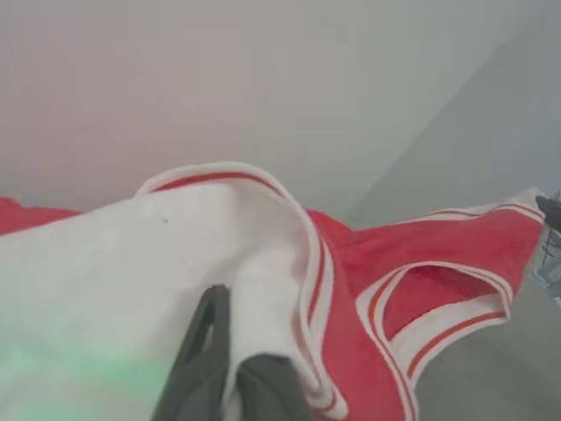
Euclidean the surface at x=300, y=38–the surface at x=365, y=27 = 8.0 cm
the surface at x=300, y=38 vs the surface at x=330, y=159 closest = the surface at x=300, y=38
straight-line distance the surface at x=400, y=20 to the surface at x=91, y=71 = 32.9 cm
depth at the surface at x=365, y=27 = 45.6 cm
